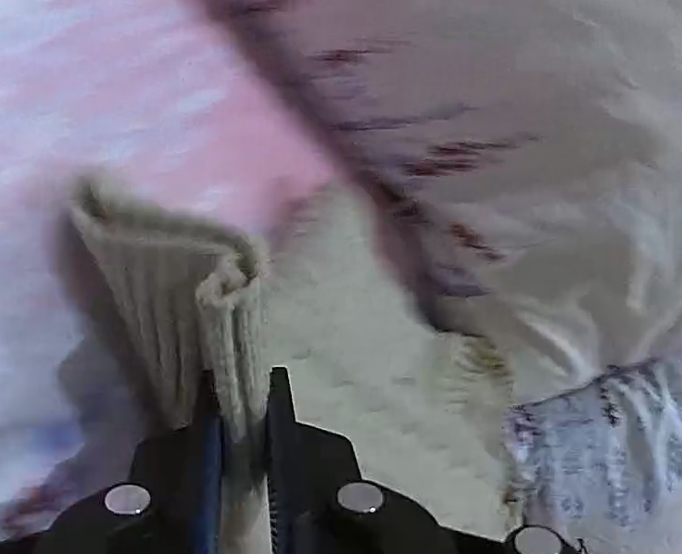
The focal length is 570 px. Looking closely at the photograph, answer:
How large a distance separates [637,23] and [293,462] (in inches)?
7.95

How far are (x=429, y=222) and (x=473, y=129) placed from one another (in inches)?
2.63

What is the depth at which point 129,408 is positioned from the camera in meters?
0.14

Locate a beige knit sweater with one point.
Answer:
(183, 282)

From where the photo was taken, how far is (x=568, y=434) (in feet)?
1.33

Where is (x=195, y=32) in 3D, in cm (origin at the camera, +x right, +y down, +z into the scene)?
(-5.4, -9.4, 20.2)

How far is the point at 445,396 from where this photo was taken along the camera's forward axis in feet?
0.95

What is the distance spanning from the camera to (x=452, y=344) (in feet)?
1.00

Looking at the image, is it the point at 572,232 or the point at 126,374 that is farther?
the point at 572,232

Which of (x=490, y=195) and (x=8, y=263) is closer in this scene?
(x=8, y=263)

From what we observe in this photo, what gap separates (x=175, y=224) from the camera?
0.458ft

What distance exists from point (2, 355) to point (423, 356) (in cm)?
20.7

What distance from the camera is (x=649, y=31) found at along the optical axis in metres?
0.19

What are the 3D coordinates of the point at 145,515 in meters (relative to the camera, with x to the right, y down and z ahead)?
(-0.027, 0.035, 0.075)

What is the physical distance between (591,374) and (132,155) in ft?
1.11

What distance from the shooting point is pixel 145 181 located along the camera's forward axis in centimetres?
16.6

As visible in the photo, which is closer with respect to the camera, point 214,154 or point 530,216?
point 214,154

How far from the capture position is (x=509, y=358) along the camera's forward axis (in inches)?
12.61
